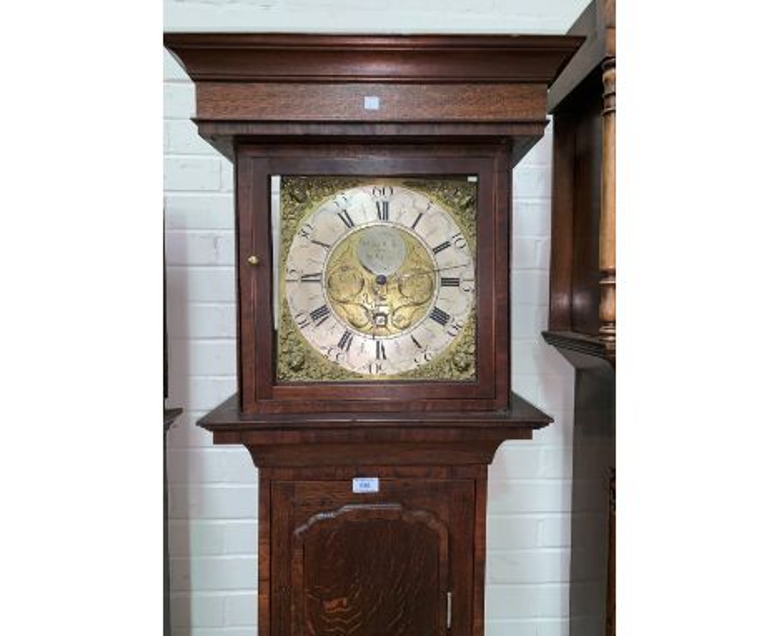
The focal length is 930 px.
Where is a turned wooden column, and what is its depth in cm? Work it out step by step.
Location: (606, 205)
Edge pixels: (610, 59), (610, 348)
Apparent size = 348 - 59 = 289 px
True size ≈ 44.2 cm
Depth = focal length × true size / apparent size = 930 × 44.2 / 289 = 142.2 cm
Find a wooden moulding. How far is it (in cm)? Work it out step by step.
Location: (370, 57)
Edge pixels: (167, 47), (570, 57)
Apparent size = √((570 - 167)² + (57 - 47)²) = 403 px
True size ≈ 58.9 cm
Depth = focal length × true size / apparent size = 930 × 58.9 / 403 = 135.9 cm
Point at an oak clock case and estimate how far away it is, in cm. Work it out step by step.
Location: (373, 277)
Edge pixels: (240, 300), (506, 257)
Apparent size = √((506 - 240)² + (300 - 257)²) = 269 px
True size ≈ 41.7 cm
Depth = focal length × true size / apparent size = 930 × 41.7 / 269 = 144.2 cm
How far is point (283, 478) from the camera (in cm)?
146.4
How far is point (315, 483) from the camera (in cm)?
146.7
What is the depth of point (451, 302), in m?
1.436
